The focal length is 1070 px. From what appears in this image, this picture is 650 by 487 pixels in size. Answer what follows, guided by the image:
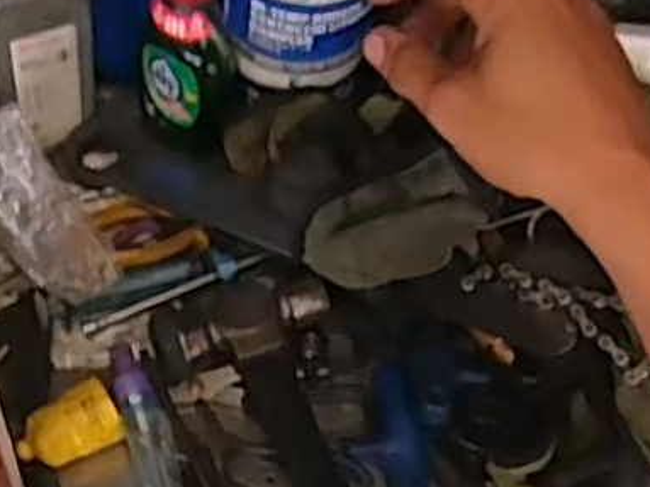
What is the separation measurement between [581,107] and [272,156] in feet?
1.014

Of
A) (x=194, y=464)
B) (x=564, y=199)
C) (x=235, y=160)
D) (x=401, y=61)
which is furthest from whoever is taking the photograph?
(x=235, y=160)

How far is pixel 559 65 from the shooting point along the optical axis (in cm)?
41.6

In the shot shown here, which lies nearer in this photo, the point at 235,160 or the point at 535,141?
the point at 535,141

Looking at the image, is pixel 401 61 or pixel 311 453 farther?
pixel 311 453

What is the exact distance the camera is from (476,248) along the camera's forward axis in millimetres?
671

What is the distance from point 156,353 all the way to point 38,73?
0.192 m

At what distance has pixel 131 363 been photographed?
0.627 m

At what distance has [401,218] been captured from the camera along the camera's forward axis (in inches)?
24.87

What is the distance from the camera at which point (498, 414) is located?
63.4 cm

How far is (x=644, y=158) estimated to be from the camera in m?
0.409

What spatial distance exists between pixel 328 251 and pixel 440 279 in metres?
0.072

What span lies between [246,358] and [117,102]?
0.729 feet

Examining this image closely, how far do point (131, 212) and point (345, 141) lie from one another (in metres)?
0.149

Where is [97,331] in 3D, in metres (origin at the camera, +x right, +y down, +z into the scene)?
(-0.143, 0.055, 0.662)

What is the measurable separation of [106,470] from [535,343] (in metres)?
0.266

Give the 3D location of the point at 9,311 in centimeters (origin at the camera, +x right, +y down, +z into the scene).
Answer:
(-20.3, 4.4, 67.7)

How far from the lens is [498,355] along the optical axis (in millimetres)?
653

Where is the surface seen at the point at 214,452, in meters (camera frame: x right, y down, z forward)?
(-0.064, 0.121, 0.613)

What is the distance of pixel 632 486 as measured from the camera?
2.025 ft

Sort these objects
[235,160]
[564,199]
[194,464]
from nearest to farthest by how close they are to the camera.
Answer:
1. [564,199]
2. [194,464]
3. [235,160]

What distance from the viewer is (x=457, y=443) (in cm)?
61.6

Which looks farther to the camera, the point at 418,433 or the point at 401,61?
the point at 418,433
